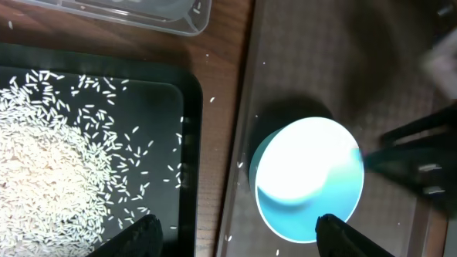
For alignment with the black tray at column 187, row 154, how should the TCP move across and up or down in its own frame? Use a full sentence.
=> Aligning the claw with the black tray at column 187, row 154 in the gripper's frame takes 0.046 meters left and 0.045 meters down.
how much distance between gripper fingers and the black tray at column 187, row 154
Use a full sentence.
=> From the end effector fingertips to the black tray at column 187, row 154 it is 0.150 meters.
